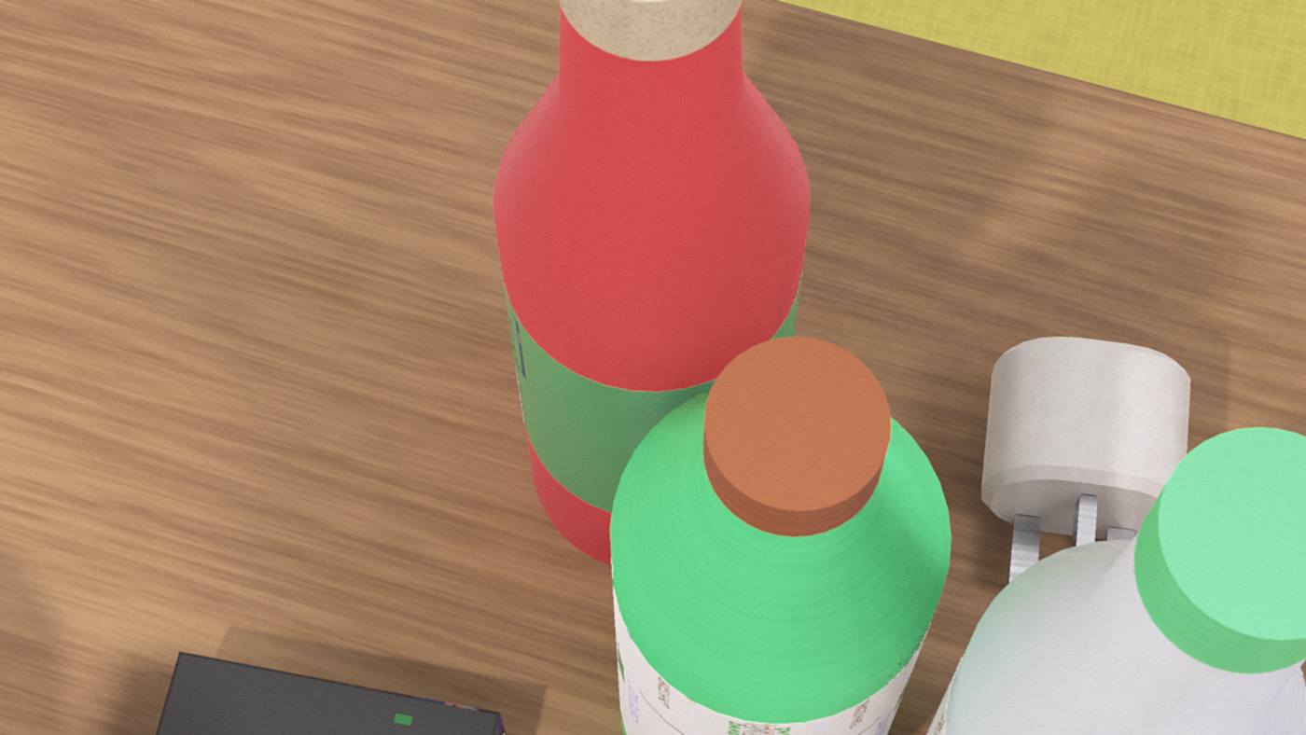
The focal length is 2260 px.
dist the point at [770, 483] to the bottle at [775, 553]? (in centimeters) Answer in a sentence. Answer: My estimate is 2.3 centimetres.
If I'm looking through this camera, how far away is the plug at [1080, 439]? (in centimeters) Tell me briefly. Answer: Around 51.1 centimetres.
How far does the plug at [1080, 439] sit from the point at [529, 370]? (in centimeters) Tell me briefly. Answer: Straight line: 13.3 centimetres.
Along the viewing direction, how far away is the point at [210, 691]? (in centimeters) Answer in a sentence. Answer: The point at [210, 691] sits about 50.2 centimetres away.
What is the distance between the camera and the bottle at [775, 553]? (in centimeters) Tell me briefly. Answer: 37.7 centimetres or so.
